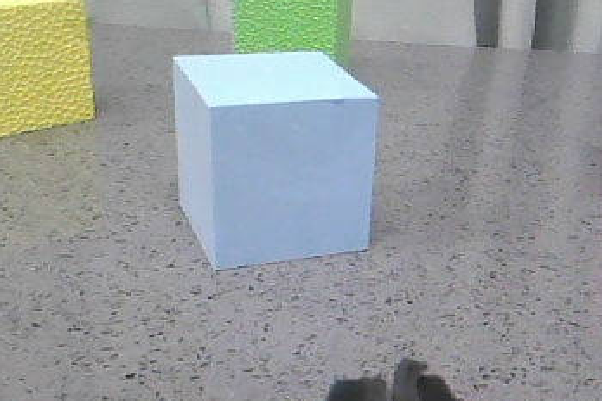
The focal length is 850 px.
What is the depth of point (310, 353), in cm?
25.8
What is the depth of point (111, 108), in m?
0.446
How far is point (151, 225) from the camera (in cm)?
32.7
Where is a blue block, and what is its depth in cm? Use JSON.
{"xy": [275, 128], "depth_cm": 28.5}
